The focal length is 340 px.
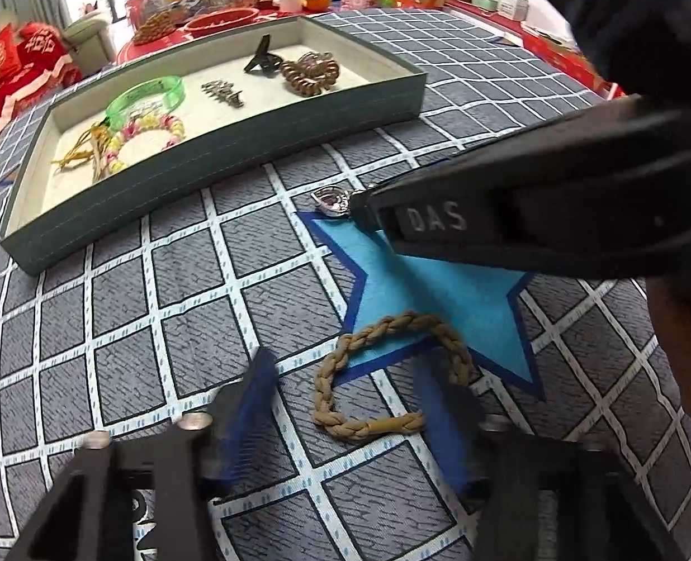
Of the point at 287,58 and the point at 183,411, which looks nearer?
the point at 183,411

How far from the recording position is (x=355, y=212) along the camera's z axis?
15.9cm

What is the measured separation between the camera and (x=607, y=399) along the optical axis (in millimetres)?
114

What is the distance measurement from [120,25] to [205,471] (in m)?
4.855

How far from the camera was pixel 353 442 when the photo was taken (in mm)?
112

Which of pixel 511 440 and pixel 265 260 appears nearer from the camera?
pixel 511 440

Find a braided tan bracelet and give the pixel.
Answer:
(386, 378)

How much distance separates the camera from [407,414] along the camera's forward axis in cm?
11.3

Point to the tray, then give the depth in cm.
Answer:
[207, 165], 17.0 cm

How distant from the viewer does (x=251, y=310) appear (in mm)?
140

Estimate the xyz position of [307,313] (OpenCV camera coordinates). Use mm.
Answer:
(-16, 14, 140)

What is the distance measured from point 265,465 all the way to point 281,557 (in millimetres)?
35

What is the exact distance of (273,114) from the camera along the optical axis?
0.550ft

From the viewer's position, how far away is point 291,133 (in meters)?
0.184

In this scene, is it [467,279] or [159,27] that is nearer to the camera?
[467,279]

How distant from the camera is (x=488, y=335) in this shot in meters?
0.135

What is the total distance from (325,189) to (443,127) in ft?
0.348

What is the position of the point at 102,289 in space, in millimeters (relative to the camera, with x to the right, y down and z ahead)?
(-123, 6, 144)

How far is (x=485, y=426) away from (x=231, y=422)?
0.064 meters
